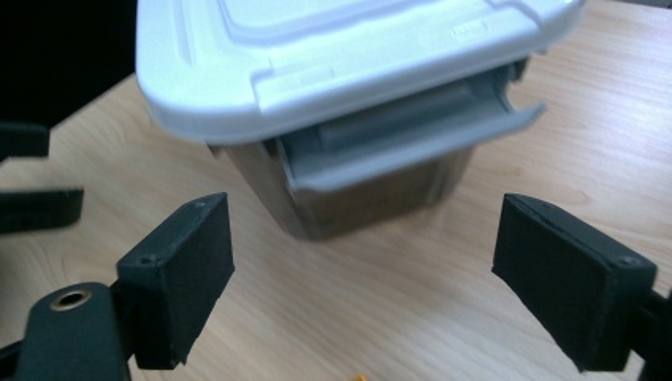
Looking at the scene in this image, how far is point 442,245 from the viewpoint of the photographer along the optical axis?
0.209 meters

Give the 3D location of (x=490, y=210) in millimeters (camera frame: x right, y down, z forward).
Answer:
(99, 13, 218)

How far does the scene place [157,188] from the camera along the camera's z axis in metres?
0.265

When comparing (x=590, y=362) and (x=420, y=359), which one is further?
(x=420, y=359)

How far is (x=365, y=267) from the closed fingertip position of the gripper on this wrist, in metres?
0.104

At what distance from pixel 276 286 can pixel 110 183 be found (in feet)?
0.563

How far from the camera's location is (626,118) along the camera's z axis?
0.817 ft

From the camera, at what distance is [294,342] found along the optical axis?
188 mm

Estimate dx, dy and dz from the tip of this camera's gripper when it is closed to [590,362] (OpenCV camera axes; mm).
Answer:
(41, 27, -45)

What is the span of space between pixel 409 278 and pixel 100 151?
0.279 m

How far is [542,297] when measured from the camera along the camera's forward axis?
79mm

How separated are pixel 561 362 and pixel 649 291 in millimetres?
135

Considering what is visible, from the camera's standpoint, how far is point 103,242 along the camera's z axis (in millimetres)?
242

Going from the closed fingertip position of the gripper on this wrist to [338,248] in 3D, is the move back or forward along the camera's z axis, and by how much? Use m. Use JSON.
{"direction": "forward", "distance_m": 0.104}

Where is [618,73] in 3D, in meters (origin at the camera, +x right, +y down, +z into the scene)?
(0.229, -0.094, 0.276)

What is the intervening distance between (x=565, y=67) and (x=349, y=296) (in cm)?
26.3

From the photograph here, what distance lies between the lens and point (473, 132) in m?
0.149

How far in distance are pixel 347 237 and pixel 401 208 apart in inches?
1.52

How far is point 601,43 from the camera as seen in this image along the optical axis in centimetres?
30.0

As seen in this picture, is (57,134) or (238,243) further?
(57,134)

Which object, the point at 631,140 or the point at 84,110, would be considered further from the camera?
the point at 84,110

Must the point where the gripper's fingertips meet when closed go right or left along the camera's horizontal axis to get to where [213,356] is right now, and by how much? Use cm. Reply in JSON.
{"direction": "left", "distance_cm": 7.6}

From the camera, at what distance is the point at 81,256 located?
0.237 meters

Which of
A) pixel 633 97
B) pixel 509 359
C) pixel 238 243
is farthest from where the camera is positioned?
pixel 633 97

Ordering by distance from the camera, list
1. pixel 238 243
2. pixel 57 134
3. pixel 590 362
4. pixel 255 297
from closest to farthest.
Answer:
pixel 590 362 → pixel 255 297 → pixel 238 243 → pixel 57 134

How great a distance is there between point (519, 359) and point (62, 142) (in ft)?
1.281

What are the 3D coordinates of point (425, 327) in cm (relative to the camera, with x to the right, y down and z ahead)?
(4.8, 7.3, 18.3)
